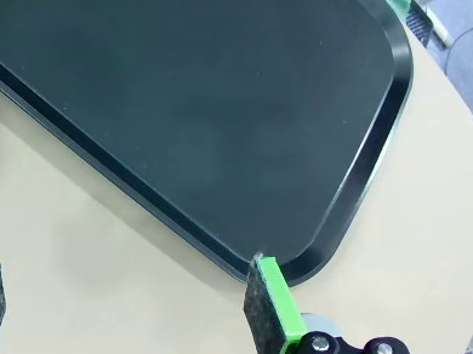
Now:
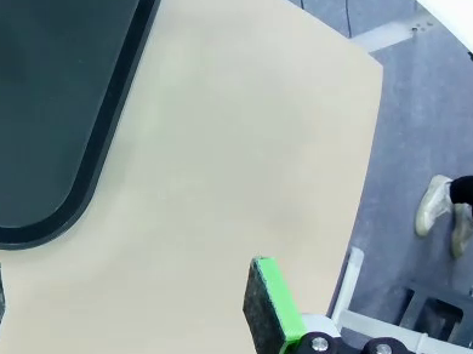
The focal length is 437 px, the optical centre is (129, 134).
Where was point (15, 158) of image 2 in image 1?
[276, 194]
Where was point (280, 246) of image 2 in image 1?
[431, 335]
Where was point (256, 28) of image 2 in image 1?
[457, 137]
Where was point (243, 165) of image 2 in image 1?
[428, 255]
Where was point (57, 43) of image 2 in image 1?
[330, 97]
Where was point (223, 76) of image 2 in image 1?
[432, 172]
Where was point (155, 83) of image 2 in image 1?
[390, 161]
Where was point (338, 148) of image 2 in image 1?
out of view
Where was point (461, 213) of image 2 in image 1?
out of view
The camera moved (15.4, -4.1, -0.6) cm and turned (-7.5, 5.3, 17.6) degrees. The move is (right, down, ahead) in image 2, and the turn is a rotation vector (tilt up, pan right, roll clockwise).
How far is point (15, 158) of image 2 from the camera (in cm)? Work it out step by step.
In image 1: (276, 194)
Lens distortion: too large to triangulate
Depth ≈ 29.7 cm
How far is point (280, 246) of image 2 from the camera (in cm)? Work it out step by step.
In image 1: (431, 335)
Lens distortion: too large to triangulate
Depth ≈ 34.7 cm
